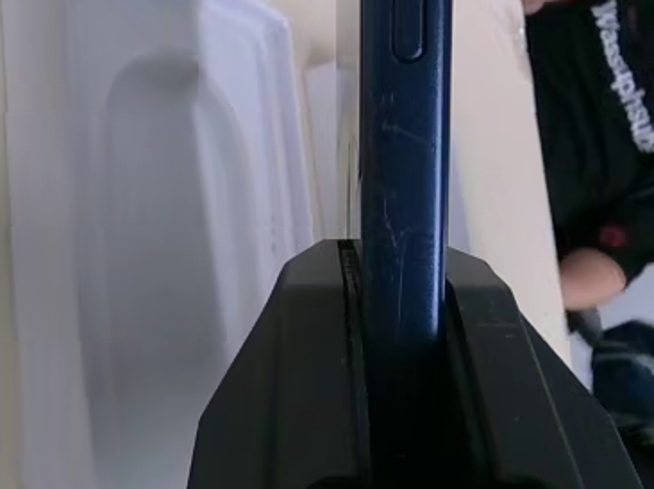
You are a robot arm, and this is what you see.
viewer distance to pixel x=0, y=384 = 11.9 cm
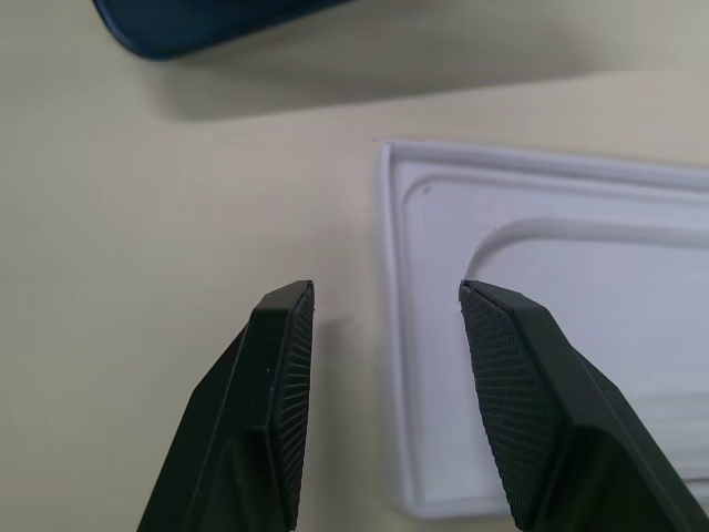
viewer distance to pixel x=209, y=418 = 6.1 cm
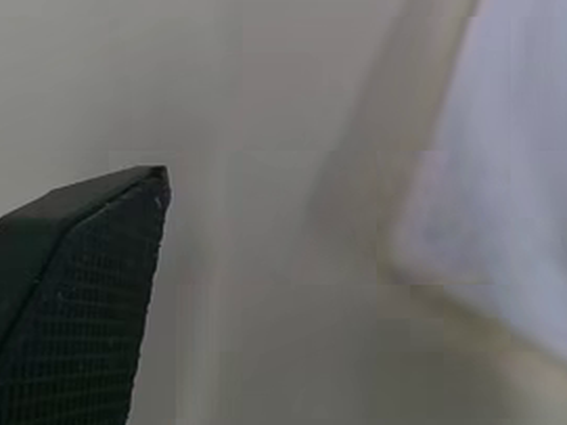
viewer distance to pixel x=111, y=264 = 8.6 cm
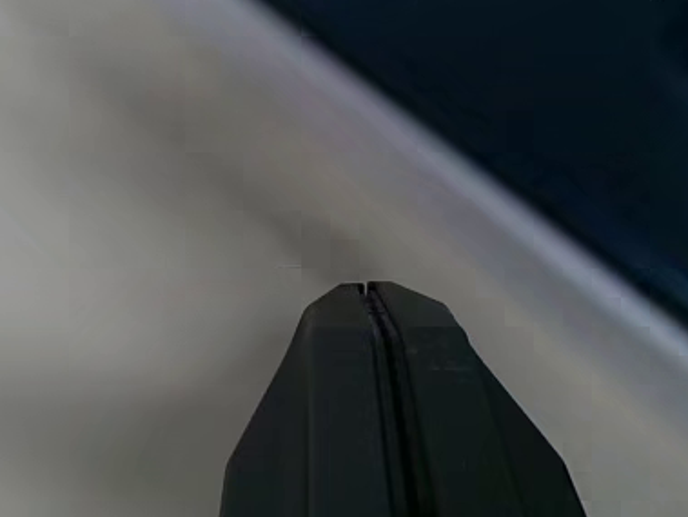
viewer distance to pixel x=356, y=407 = 6.7 cm
